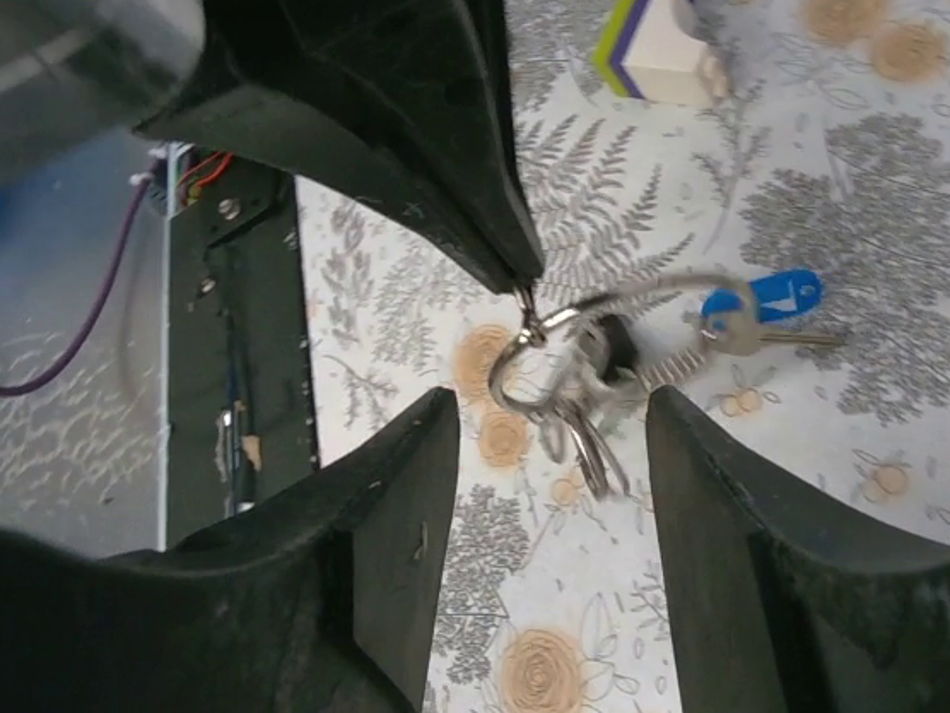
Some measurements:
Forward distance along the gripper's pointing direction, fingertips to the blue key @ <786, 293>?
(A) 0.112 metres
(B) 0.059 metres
(A) 0.112 metres
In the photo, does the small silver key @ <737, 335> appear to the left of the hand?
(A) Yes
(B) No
(B) No
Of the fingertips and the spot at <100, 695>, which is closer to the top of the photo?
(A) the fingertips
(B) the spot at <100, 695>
(A) the fingertips
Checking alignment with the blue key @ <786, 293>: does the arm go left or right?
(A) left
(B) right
(B) right
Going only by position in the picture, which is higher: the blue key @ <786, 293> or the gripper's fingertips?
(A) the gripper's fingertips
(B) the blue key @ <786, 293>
(B) the blue key @ <786, 293>
